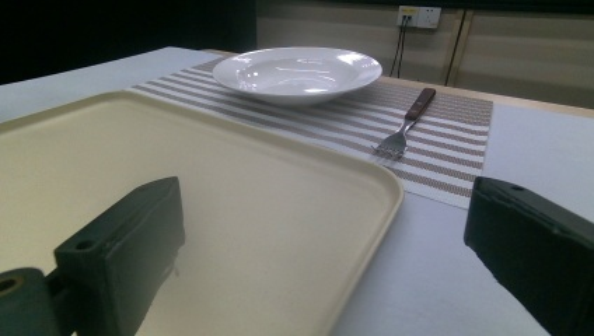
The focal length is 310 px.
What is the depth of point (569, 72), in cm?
113.1
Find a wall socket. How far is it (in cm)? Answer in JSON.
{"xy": [423, 16], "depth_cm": 128.8}
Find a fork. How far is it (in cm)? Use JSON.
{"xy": [392, 147], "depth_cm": 27.7}
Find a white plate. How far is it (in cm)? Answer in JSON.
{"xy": [289, 76], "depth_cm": 43.7}
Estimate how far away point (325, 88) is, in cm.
39.2
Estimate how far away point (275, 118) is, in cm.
33.7
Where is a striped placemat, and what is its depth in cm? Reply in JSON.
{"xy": [345, 123], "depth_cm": 32.1}
